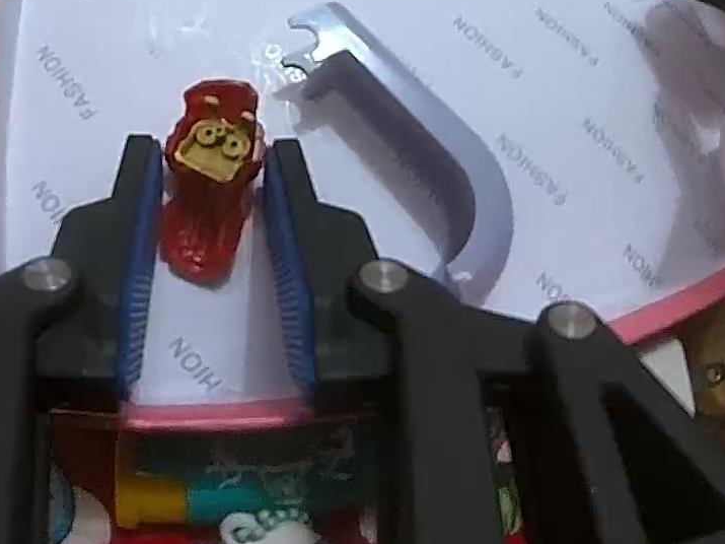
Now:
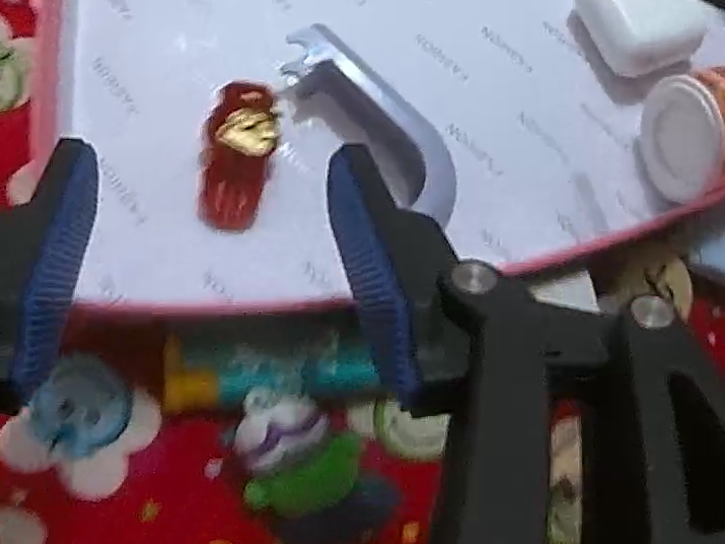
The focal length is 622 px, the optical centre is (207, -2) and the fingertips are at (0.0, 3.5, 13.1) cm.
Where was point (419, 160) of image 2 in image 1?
[464, 184]
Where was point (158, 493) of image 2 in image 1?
out of view
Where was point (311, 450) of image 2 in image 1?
out of view
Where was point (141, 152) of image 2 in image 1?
[91, 171]
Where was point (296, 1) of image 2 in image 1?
out of view
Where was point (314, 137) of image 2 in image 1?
[323, 151]
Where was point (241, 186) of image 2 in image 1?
[218, 221]
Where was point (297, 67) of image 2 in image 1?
[303, 59]
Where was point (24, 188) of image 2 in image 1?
out of view
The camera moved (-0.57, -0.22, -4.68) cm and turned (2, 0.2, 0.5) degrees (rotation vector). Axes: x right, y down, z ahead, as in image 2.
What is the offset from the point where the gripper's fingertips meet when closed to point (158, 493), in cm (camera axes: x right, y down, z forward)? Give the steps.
In image 1: out of view, so can't triangulate
Depth ≈ 11.3 cm
Right of the camera ≈ -1.2 cm
Down from the camera ≈ 11.8 cm
From the fingertips = (right, down, depth) − fingertips = (-1.2, 11.8, 11.3) − (0.0, 3.5, 13.1) = (-1.2, 8.3, -1.8) cm
Between the fingers? no
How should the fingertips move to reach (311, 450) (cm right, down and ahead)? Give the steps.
In image 1: out of view, so can't triangulate
Depth ≈ 10.6 cm
Right of the camera ≈ 2.2 cm
Down from the camera ≈ 9.7 cm
From the fingertips = (right, down, depth) − fingertips = (2.2, 9.7, 10.6) − (0.0, 3.5, 13.1) = (2.2, 6.2, -2.5) cm
Between the fingers? no
